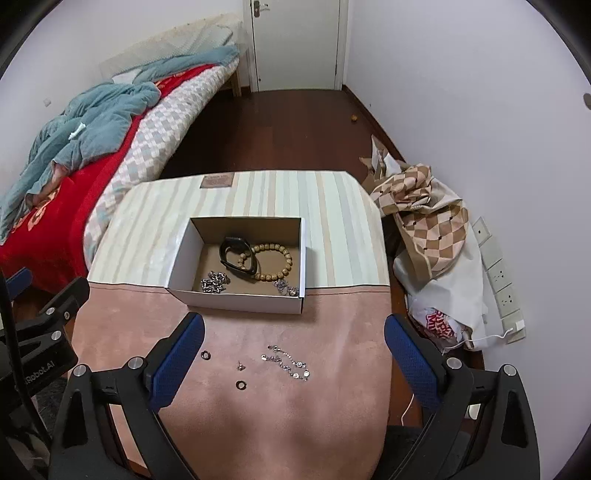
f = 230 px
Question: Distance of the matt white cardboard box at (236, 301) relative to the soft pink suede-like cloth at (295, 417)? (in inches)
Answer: ~7 inches

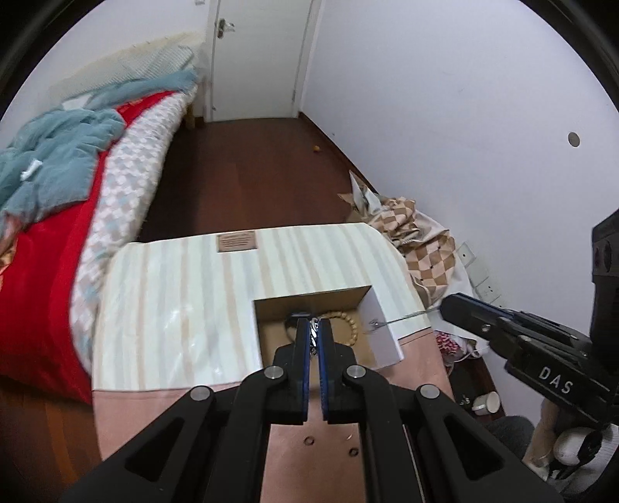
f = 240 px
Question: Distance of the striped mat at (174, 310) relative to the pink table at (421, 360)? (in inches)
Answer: ~17 inches

